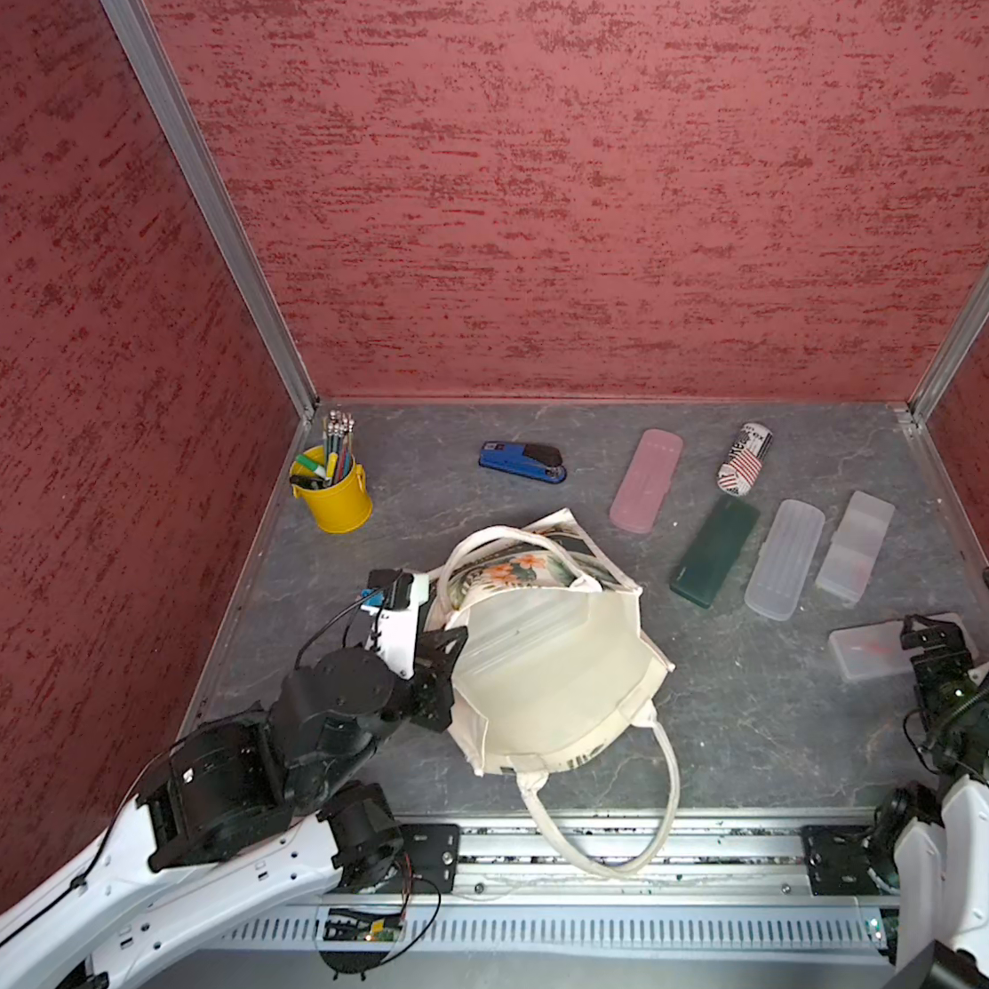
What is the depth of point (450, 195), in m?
0.940
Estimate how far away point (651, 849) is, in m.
0.765
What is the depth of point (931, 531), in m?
1.063
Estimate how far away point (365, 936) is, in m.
0.732
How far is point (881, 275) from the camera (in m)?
1.047
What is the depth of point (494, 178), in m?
0.915
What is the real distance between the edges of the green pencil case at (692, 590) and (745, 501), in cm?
18.4
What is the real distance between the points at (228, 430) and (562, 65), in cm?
72.4
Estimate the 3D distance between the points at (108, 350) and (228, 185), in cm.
32.8
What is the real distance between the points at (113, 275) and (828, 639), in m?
1.039
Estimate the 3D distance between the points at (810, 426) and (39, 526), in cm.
112.7
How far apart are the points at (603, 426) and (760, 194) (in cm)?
47.3
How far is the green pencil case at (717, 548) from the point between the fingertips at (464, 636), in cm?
49.9
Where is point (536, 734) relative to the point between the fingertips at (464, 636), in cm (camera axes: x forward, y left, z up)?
10.6, -6.6, -14.6
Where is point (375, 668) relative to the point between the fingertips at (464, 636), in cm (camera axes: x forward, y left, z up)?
-18.9, 3.0, 2.7
